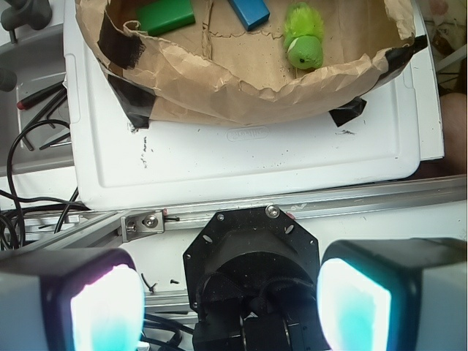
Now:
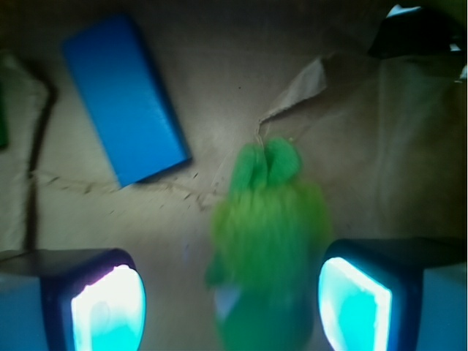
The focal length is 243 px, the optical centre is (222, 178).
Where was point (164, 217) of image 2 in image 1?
[260, 43]
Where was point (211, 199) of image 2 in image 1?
[277, 34]
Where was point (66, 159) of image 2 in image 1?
[221, 26]
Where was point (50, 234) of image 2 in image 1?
[218, 52]
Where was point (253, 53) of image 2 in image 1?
out of view
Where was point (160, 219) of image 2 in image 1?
[258, 44]
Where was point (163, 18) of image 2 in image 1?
out of view
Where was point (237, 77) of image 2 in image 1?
out of view
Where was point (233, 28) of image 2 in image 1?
out of view
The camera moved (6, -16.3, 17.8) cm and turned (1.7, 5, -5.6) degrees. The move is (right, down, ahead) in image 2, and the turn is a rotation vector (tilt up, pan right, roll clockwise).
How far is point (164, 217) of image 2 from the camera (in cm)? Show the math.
In image 1: (260, 43)
Lens distortion: small
With the camera's turn undone = (260, 43) rotated by (-1.7, -5, 5.6) degrees = (250, 57)
Shift in y = 57 - 217 = -160 px
Pixels from centre = 57 - 178 = -121 px
Depth = (focal length × move down - pixels from centre × move ahead) / shift = (243 × (-16.3) - (-121) × 17.8) / (-160) = (-3960.9 - (-2153.8)) / (-160) = -1807.1 / (-160) = 11.3 cm
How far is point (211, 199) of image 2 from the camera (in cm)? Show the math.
In image 1: (277, 34)
Lens distortion: small
With the camera's turn undone = (277, 34) rotated by (-1.7, -5, 5.6) degrees = (267, 51)
Shift in y = 51 - 199 = -148 px
Pixels from centre = 51 - 178 = -127 px
Depth = (focal length × move down - pixels from centre × move ahead) / shift = (243 × (-16.3) - (-127) × 17.8) / (-148) = (-3960.9 - (-2260.6)) / (-148) = -1700.3 / (-148) = 11.5 cm
